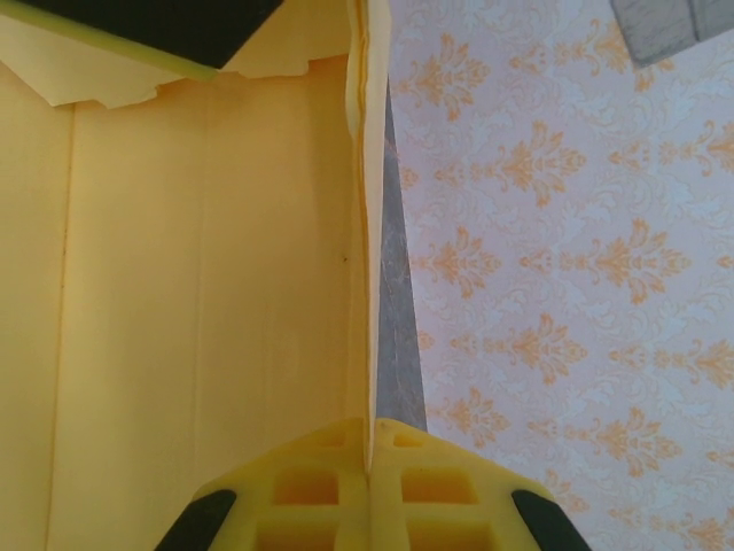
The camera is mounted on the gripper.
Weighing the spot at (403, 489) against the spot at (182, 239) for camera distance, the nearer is the spot at (403, 489).
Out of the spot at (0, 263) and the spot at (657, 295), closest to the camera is the spot at (0, 263).
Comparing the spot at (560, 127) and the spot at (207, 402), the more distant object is the spot at (560, 127).
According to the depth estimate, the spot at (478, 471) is 6.9 centimetres from the camera.
